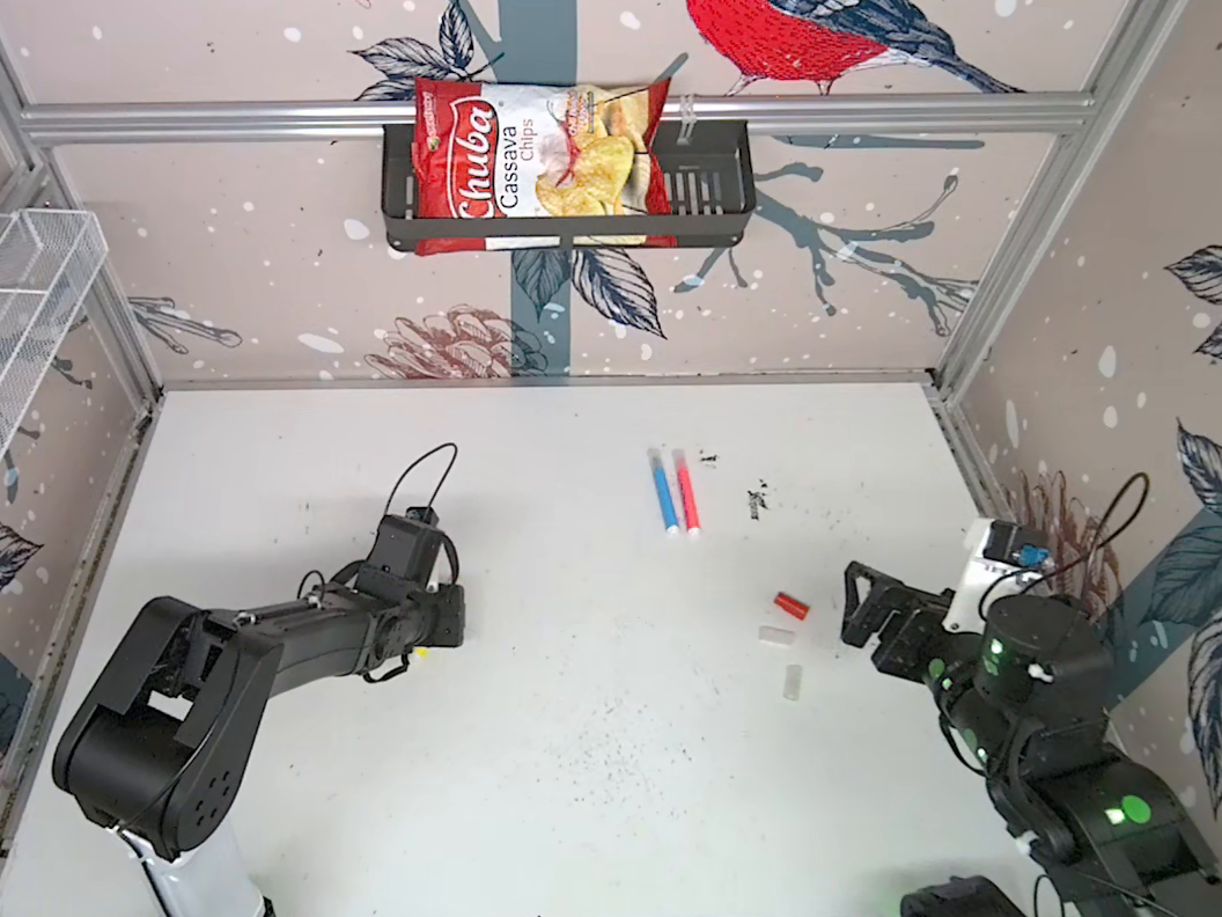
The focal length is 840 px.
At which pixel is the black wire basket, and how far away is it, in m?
(711, 169), 0.961 m
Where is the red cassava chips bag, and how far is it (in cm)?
(485, 147), 88.8 cm
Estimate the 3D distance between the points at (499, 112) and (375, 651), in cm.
55.3
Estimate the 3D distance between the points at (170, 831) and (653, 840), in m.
0.527
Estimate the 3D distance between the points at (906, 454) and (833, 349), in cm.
18.2
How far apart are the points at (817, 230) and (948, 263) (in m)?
0.196
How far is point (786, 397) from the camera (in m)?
1.266
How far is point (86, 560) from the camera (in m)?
1.107
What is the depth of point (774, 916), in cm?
79.1
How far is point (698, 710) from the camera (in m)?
0.924
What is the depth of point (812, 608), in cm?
98.9
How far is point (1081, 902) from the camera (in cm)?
49.6
